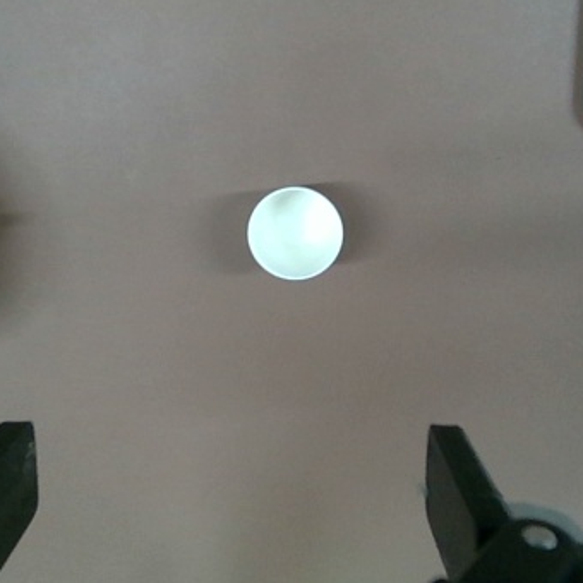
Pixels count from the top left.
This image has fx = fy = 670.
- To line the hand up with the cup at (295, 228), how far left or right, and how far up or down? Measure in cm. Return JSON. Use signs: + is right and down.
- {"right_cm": 2.8, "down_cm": -1.3}
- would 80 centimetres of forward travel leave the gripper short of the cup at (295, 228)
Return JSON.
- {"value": false}
